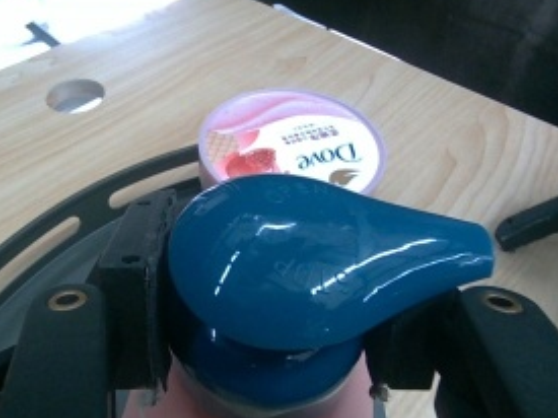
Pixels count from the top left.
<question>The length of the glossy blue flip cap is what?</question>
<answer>I'd guess 5.6 cm.</answer>
